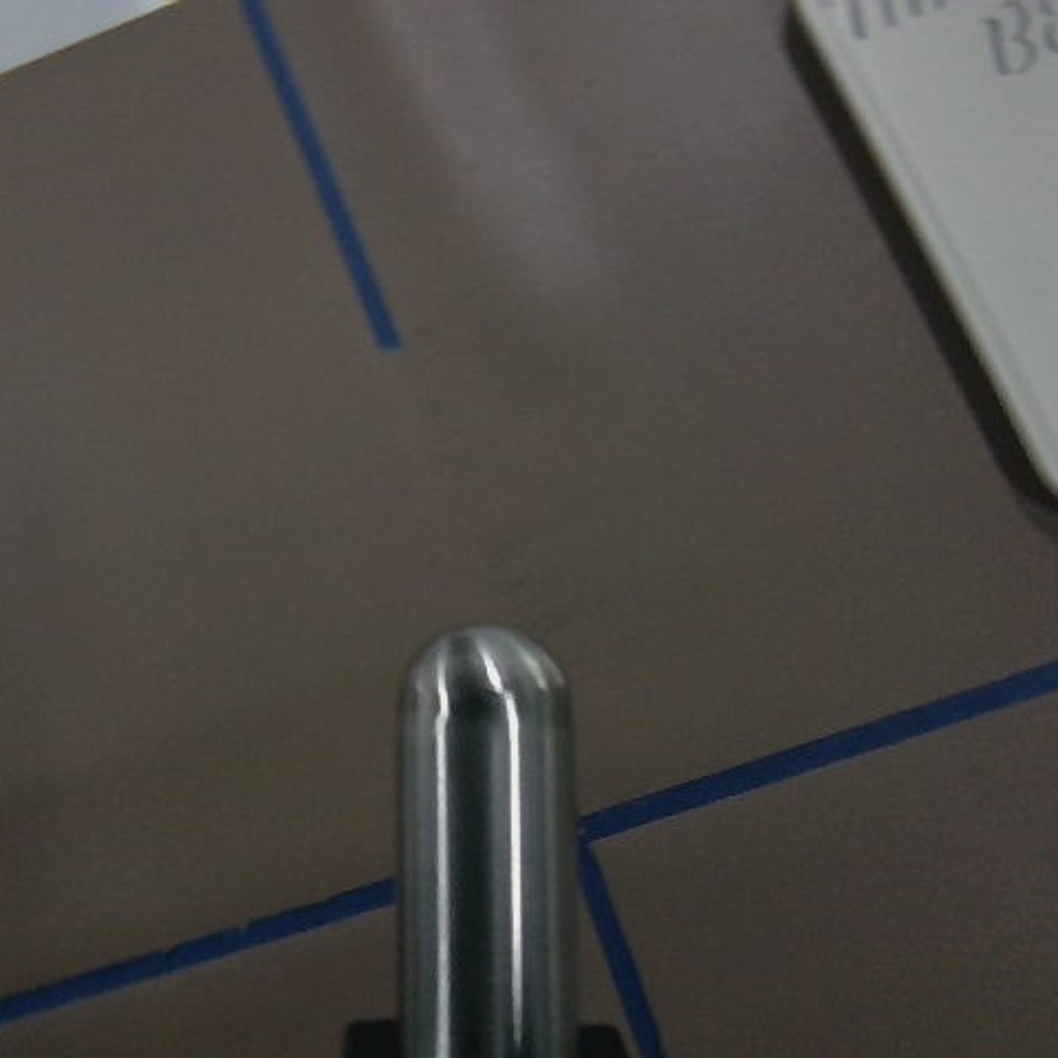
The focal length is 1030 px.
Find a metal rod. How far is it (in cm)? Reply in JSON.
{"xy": [488, 904], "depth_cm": 11.1}
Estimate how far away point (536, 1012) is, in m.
0.110
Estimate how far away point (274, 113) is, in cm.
44.5
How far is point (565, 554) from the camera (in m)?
0.398
